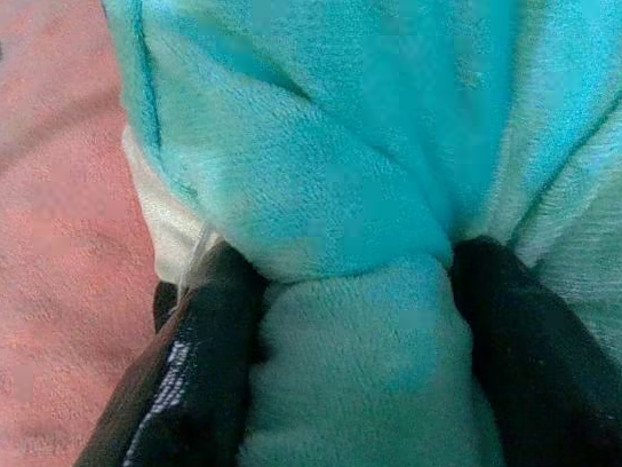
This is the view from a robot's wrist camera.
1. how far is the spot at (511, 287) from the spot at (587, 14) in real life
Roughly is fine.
approx. 5 cm
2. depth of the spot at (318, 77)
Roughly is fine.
approx. 7 cm
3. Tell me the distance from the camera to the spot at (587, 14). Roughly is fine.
approx. 7 cm
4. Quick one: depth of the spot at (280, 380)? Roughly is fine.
approx. 7 cm
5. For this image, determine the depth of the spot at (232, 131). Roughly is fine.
approx. 7 cm
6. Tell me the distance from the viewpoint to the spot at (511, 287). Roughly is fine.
approx. 7 cm
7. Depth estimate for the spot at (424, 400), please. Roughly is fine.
approx. 6 cm
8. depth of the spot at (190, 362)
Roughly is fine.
approx. 6 cm
